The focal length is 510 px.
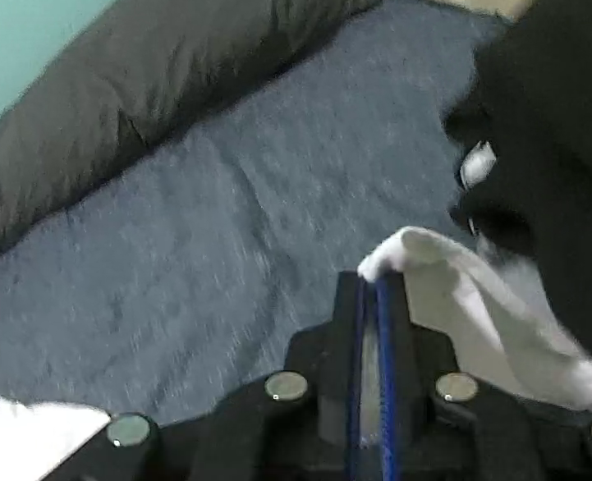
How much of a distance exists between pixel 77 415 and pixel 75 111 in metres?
0.564

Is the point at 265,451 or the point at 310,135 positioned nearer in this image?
the point at 265,451

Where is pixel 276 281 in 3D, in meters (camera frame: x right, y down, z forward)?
(-0.019, 0.040, 0.489)

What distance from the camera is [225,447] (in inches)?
2.78

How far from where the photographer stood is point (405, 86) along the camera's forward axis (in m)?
0.613

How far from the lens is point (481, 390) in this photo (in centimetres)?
7.9

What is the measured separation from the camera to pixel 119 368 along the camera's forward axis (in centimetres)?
50.1

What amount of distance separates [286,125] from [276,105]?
0.239ft

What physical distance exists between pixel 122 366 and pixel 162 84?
1.623 feet

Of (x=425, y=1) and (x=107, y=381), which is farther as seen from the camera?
(x=425, y=1)

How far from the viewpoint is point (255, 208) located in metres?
0.595

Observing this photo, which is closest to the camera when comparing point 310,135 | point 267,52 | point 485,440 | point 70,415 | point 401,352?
point 485,440

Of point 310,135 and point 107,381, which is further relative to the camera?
point 310,135

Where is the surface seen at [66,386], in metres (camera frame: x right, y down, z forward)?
(-0.261, 0.171, 0.515)

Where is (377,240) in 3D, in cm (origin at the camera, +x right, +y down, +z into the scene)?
(7.5, 0.0, 46.5)

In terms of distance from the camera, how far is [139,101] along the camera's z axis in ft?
2.655

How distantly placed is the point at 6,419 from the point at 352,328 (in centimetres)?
57.6

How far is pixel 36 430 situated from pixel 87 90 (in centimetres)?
59.3

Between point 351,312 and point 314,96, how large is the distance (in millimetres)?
640

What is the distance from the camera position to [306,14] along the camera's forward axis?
2.555 feet

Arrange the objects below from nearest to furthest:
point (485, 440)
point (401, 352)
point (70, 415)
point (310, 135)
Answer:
point (485, 440)
point (401, 352)
point (70, 415)
point (310, 135)

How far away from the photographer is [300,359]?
0.319 ft

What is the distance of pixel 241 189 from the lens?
2.099ft
